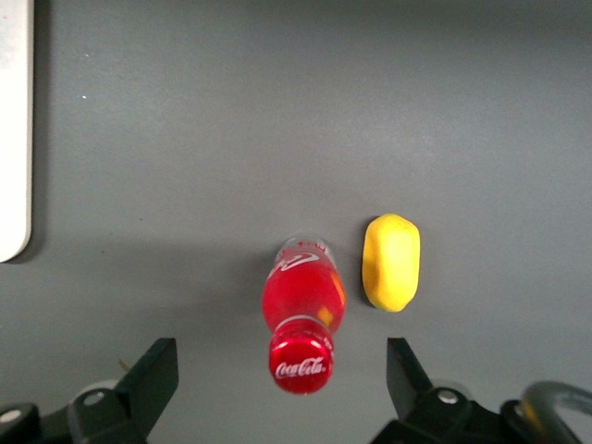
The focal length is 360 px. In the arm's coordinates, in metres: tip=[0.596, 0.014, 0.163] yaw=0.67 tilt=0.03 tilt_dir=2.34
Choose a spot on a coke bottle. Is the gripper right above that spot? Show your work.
Coke bottle: at (302, 315)
Where the gripper would land: (278, 344)
Error right in the image ≈ 0.011 m
Error up in the image ≈ 0.009 m
Image right, in the arm's axes = (cos(yaw), sin(yaw)) = (cos(0.67), sin(0.67)) = (0.784, 0.621)
Image up, in the arm's axes = (-sin(yaw), cos(yaw)) = (-0.621, 0.784)
Move = error right × image right + error up × image up = 0.011 × (0.784, 0.621) + 0.009 × (-0.621, 0.784) = (0.003, 0.014) m
Target = tip + move = (0.596, 0.014) + (0.003, 0.014) = (0.599, 0.028) m
Distance to move = √(0.003² + 0.014²) = 0.014 m
Lined up (within 0.02 m)? 0.014 < 0.02, so yes
